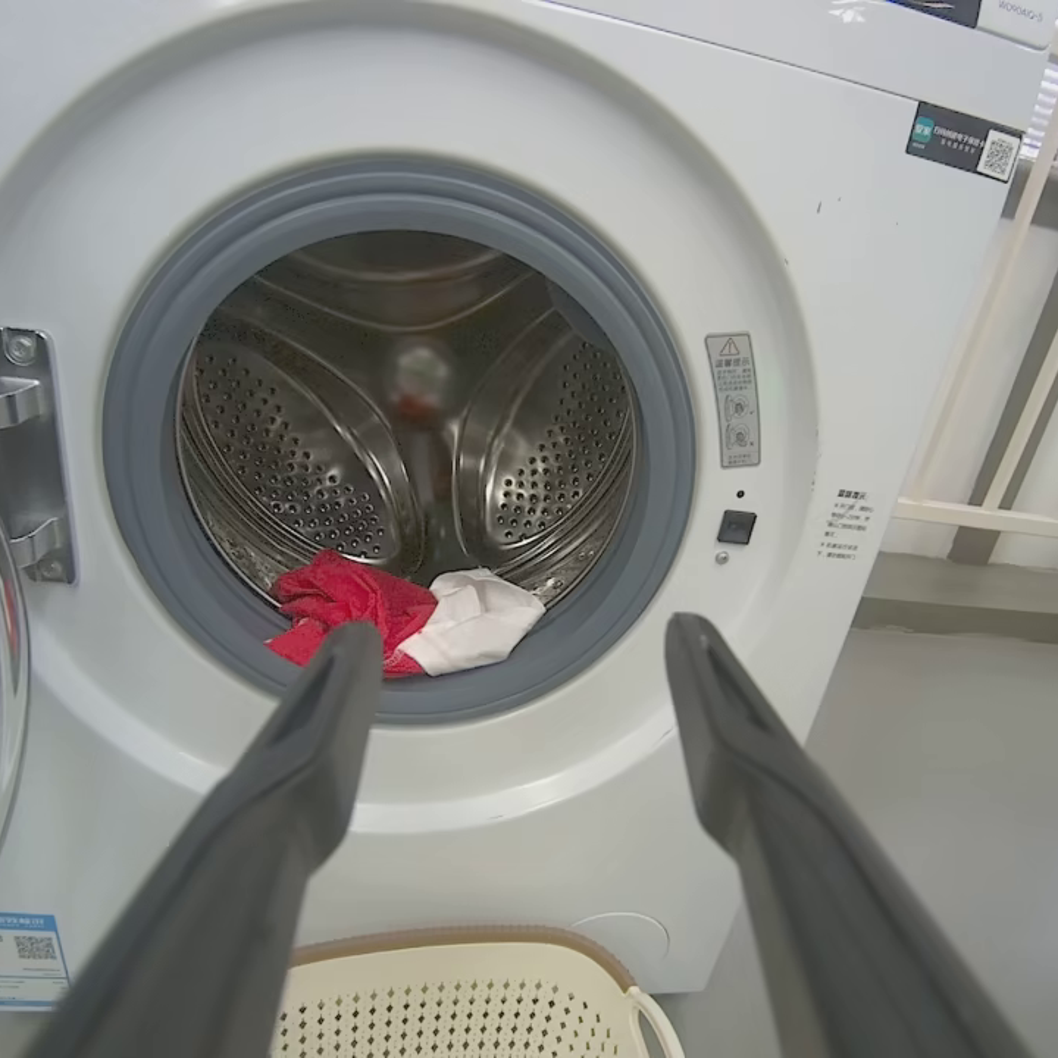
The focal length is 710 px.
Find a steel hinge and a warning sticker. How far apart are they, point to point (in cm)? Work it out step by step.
Steel hinge: pixel (6, 435), depth ≈ 33.4 cm
Warning sticker: pixel (848, 519), depth ≈ 43.0 cm
Difference in the image plane ≈ 44.4 cm
Depth difference = 43.0 − 33.4 = 9.6 cm
Straight-line distance = √(difference in the image plane² + depth difference²) = √(44.4² + 9.6²) = 45.4 cm
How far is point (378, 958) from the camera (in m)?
0.479
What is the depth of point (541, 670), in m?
0.462
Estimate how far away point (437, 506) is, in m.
0.782
